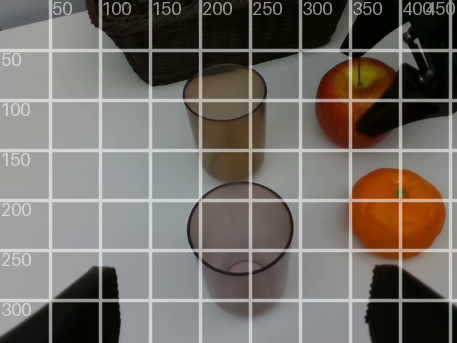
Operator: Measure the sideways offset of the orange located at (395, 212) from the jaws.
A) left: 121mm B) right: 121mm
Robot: B
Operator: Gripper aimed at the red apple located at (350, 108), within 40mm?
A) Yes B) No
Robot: B
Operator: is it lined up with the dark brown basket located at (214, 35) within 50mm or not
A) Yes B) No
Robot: A
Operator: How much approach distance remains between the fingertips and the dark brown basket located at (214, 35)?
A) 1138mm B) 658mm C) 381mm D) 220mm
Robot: C
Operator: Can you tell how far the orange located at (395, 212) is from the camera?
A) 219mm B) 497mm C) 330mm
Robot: C
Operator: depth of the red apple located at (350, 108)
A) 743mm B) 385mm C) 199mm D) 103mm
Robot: B
